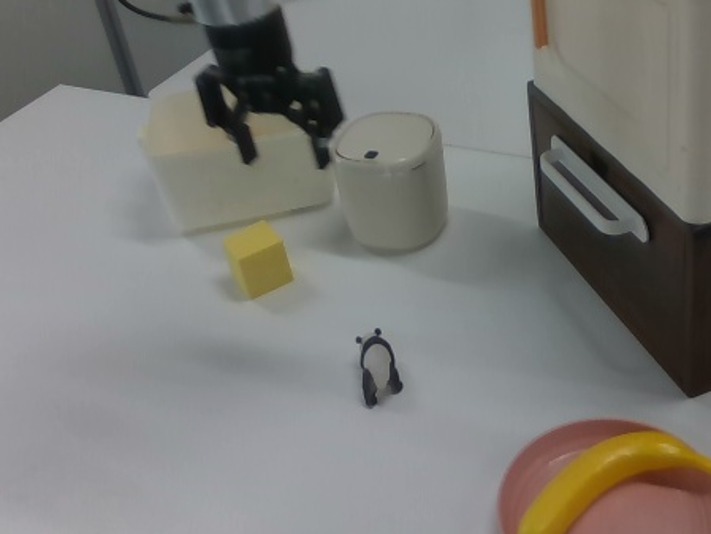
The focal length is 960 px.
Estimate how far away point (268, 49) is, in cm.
87.9
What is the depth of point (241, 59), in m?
0.876
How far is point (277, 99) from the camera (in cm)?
91.2
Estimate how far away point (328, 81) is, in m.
0.909
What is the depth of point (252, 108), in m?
0.940
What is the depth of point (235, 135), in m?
0.972
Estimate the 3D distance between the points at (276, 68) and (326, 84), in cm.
4.9
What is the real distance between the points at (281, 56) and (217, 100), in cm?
10.8
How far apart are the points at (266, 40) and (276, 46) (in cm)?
1.2
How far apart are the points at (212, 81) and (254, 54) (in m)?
0.092
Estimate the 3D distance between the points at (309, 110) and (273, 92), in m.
0.042
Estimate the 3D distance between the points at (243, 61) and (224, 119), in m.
0.110
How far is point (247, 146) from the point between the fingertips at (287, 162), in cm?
4.5
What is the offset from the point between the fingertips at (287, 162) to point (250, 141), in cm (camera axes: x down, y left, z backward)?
-2.2, 3.9, -1.0
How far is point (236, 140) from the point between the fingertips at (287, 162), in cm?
5.5
